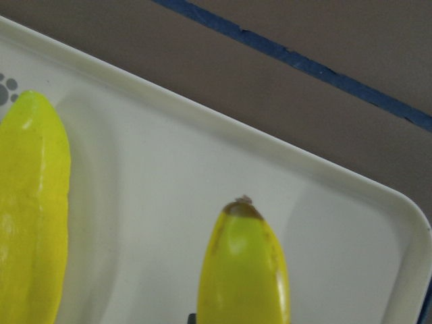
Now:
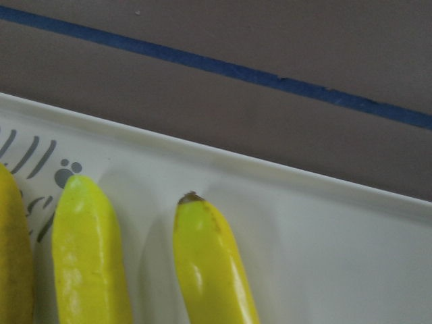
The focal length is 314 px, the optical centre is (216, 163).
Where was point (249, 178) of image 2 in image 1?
[191, 126]
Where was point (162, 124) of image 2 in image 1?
[111, 55]
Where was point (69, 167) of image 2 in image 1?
[4, 83]
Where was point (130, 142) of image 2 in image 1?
[73, 67]
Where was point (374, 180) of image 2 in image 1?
[318, 150]
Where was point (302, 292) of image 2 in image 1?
hidden
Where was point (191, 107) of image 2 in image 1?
[145, 43]
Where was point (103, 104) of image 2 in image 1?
[52, 24]
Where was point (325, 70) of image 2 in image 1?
[290, 30]
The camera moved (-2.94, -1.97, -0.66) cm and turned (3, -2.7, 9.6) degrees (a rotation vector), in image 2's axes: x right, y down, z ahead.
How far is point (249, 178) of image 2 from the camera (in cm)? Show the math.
Same point in image 1: (191, 126)
Lens distortion: small
Corrected for the turn = (191, 126) rotated by (-3, 2.7, -9.6) degrees = (201, 146)
Disparity in x = 201 - 249 = -48 px
Pixels from centre = 201 - 216 = -15 px
Depth = (focal length · move right - pixels from centre · move ahead) / disparity = (314 · (-2.94) - (-15) · (-0.66)) / (-48) = (-923.16 - 9.9) / (-48) = -933.06 / (-48) = 19.4 cm
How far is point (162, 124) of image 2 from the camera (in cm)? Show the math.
Same point in image 1: (111, 55)
Lens distortion: small
Corrected for the turn = (111, 55) rotated by (-3, 2.7, -9.6) degrees = (114, 92)
Disparity in x = 114 - 162 = -48 px
Pixels from centre = 114 - 216 = -102 px
Depth = (focal length · move right - pixels from centre · move ahead) / disparity = (314 · (-2.94) - (-102) · (-0.66)) / (-48) = (-923.16 - 67.32) / (-48) = -990.48 / (-48) = 20.6 cm
